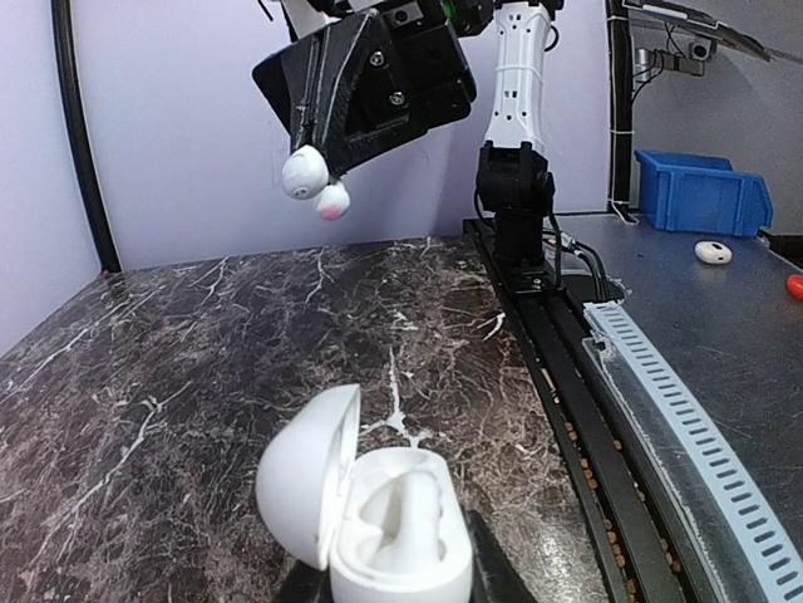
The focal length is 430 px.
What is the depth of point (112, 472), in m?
0.271
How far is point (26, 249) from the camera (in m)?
0.550
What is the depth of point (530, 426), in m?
0.290
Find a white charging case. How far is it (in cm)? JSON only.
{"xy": [374, 518], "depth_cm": 6.9}
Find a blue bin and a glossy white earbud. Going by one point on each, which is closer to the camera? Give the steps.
Blue bin: pixel (693, 194), depth ≈ 56.6 cm
Glossy white earbud: pixel (305, 172), depth ≈ 12.8 cm
Comparison: 12.8 < 56.6
Closer: glossy white earbud
